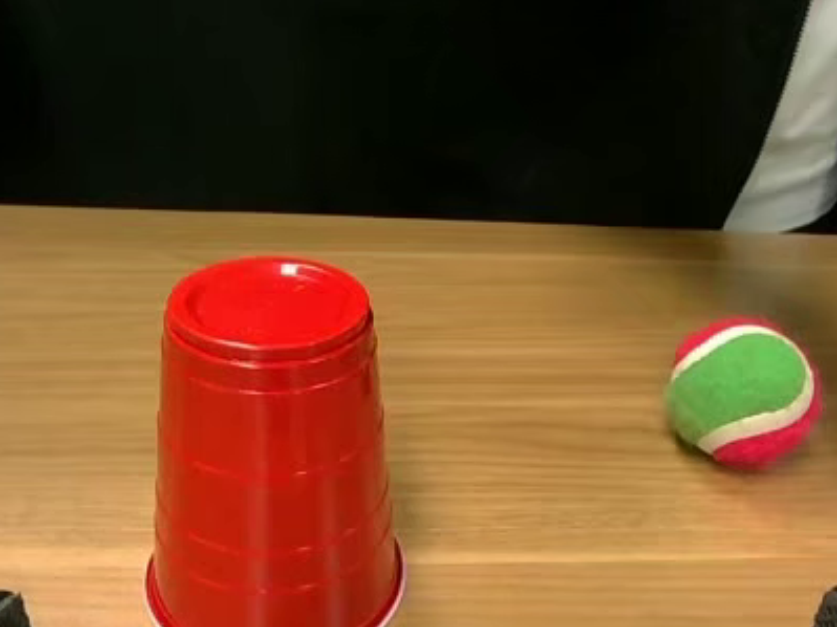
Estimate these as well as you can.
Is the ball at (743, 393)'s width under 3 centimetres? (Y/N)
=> N
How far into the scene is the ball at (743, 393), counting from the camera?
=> The distance between the lens and the ball at (743, 393) is 35.0 centimetres.
